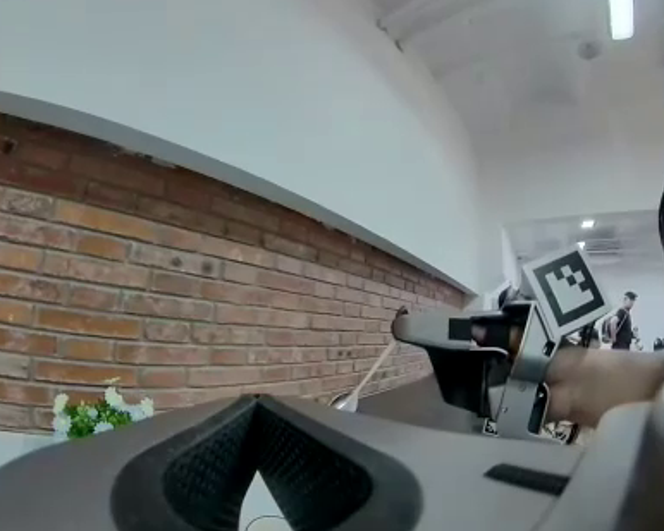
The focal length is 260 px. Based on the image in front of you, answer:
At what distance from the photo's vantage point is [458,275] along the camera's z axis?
5.888ft

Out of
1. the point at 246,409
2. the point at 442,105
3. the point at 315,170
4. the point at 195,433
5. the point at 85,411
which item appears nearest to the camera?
the point at 195,433

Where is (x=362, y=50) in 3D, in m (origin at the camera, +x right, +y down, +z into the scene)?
(0.200, -0.976, 1.039)

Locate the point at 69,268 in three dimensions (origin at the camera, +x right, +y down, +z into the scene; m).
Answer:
(-0.519, 0.005, 0.349)

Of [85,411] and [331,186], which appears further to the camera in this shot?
[331,186]

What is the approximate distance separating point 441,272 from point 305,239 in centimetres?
100.0

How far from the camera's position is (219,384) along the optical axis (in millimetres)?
610

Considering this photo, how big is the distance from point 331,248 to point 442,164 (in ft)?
3.91

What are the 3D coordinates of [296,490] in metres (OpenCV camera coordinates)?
(-0.007, 0.081, 0.076)

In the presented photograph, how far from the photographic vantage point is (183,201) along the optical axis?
552 millimetres

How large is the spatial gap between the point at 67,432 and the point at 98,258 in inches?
13.90

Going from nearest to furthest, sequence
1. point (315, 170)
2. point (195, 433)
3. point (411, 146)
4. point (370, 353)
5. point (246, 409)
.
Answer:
1. point (195, 433)
2. point (246, 409)
3. point (315, 170)
4. point (370, 353)
5. point (411, 146)

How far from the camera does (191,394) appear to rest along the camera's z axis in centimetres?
54.8

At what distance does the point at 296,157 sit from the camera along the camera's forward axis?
2.199 ft

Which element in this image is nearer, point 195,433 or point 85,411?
point 195,433

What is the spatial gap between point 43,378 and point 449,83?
9.896 ft

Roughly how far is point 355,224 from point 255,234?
338mm

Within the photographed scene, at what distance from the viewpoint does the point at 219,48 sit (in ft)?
1.61

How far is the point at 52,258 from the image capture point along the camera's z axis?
12.60 inches

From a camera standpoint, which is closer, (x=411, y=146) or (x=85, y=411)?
(x=85, y=411)

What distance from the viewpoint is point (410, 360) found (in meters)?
1.52

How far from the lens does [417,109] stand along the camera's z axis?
4.780 feet

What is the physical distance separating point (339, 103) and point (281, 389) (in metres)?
0.98
